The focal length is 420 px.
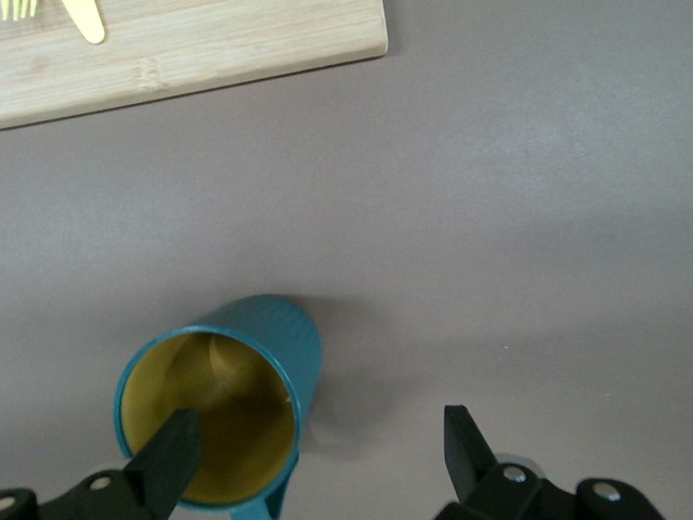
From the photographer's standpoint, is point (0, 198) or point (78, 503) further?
point (0, 198)

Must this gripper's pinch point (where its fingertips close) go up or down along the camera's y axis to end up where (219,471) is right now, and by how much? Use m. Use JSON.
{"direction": "down", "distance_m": 0.043}

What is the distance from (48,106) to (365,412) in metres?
0.27

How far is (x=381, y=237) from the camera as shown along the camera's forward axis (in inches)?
10.06

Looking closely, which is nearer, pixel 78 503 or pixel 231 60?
pixel 78 503

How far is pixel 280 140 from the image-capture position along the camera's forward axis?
254 millimetres

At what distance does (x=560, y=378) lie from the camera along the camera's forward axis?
0.26 meters

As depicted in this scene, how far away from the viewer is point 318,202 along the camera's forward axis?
0.840 feet

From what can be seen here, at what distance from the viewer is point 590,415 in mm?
257

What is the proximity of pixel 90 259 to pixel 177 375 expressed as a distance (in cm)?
10.3

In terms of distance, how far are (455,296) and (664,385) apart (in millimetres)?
138

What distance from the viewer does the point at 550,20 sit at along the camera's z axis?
23.9 centimetres

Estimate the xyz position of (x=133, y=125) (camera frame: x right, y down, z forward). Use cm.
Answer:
(-13.4, -8.5, 25.8)

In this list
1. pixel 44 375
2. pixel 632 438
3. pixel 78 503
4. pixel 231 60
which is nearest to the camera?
pixel 78 503

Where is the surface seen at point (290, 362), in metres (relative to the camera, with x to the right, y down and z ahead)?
(-0.026, 0.044, 0.184)

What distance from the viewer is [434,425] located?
0.863 ft

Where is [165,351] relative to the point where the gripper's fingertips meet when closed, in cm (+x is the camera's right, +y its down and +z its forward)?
(-8.3, -1.4, 4.8)

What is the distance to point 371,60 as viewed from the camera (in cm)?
24.6

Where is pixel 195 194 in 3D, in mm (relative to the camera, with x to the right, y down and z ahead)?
(-95, -42, 260)

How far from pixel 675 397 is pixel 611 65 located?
0.20 meters

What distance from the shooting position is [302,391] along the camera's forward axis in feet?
0.61

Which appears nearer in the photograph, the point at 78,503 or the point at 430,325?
the point at 78,503

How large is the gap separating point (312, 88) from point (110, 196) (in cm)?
14.4

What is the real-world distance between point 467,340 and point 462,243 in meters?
0.06

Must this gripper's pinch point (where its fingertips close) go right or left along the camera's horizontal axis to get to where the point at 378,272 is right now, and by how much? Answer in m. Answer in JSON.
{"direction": "right", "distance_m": 0.029}

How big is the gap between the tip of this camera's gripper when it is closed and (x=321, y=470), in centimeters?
13.1

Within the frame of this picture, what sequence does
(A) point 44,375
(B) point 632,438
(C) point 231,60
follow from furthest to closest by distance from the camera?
(A) point 44,375
(B) point 632,438
(C) point 231,60
